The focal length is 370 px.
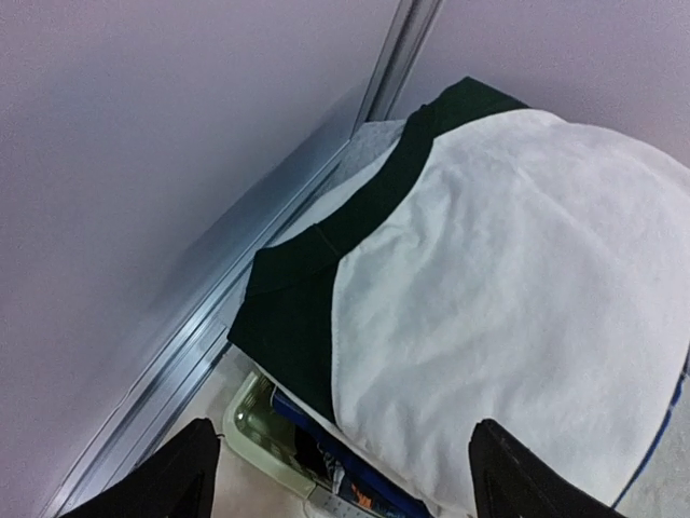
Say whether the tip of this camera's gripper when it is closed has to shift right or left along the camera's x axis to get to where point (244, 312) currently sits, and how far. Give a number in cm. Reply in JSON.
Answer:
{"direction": "left", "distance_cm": 5.1}

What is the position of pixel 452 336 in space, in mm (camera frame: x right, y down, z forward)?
(53, 40, 169)

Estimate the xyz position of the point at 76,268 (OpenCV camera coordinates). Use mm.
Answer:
(-118, 7, 133)

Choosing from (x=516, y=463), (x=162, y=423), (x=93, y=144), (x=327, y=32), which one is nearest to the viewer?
(x=516, y=463)

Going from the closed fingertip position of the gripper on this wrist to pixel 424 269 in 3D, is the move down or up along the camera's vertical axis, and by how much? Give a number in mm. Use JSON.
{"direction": "up", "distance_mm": 44}

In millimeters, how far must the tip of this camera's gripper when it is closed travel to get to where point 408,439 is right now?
69

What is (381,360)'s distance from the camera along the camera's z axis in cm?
17.0

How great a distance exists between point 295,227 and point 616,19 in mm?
316

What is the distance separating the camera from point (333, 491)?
174mm

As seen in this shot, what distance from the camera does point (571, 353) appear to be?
0.14 metres

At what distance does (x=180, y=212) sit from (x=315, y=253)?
80mm

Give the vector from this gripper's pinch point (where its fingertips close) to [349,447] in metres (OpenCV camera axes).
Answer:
(0.003, 0.044, 0.073)

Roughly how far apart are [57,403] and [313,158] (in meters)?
0.30

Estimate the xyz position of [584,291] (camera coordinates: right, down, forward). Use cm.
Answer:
(11.9, 1.9, 15.3)

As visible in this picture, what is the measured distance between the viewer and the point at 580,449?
0.12 meters

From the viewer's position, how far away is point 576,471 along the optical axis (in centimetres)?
11.7

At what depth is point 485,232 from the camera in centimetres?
19.2

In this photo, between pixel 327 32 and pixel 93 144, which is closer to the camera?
pixel 93 144

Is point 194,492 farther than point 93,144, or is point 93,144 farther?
point 93,144

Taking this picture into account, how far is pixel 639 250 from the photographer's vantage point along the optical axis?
152mm

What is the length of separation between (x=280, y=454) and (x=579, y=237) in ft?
0.71

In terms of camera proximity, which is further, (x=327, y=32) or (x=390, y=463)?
(x=327, y=32)

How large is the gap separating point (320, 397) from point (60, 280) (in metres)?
0.13

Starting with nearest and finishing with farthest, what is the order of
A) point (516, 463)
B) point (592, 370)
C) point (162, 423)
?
1. point (516, 463)
2. point (592, 370)
3. point (162, 423)

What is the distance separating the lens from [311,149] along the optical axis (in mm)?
335

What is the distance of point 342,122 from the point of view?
36.9cm

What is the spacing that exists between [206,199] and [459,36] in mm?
284
